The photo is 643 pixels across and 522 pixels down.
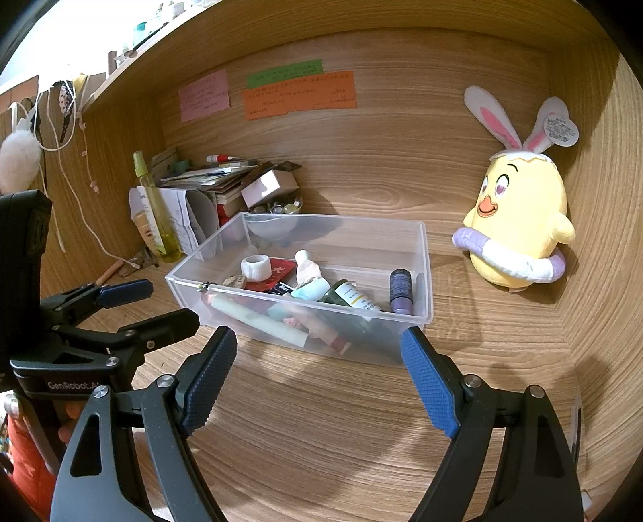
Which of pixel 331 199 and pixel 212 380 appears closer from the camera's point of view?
pixel 212 380

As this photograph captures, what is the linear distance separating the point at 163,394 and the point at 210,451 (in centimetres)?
14.9

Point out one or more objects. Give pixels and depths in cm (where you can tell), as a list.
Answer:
- purple bottle [401,290]: 25.4 cm
- clear plastic bin [422,257]
- dark green jar [348,295]: 22.1 cm
- white tape roll [256,266]: 30.1 cm

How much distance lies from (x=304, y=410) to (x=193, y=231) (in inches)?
12.40

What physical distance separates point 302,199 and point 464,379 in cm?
39.6

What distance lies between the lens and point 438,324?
24.3 centimetres

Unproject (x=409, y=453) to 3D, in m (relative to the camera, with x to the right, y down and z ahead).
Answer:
(0.070, 0.143, 0.140)

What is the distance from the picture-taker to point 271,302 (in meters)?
0.20

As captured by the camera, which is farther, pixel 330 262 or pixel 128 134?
pixel 128 134

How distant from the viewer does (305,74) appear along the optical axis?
12.37 inches

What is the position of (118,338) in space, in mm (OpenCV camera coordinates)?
(-99, 35, 90)

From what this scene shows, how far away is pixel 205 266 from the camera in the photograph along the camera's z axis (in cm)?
28.7

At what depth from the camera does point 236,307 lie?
0.733 ft

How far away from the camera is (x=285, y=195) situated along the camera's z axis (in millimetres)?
426

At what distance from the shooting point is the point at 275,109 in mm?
369

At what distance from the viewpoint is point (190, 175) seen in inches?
15.11

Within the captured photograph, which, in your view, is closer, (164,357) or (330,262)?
(164,357)

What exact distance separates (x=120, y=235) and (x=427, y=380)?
0.60 m
